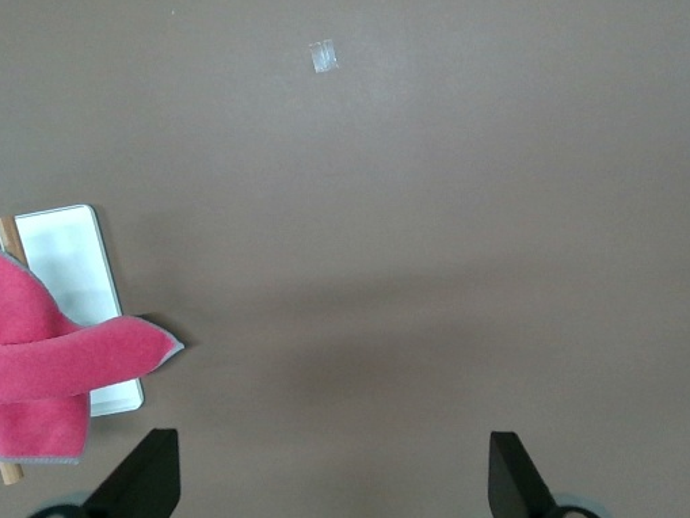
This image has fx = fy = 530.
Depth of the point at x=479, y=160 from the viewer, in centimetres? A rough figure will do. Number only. 56
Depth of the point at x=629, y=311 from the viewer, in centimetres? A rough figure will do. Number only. 58
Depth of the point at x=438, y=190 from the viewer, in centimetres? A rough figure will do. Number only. 56
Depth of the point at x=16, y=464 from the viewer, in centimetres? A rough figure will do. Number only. 50
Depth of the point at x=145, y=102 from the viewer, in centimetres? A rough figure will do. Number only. 56
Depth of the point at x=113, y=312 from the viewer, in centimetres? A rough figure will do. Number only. 60
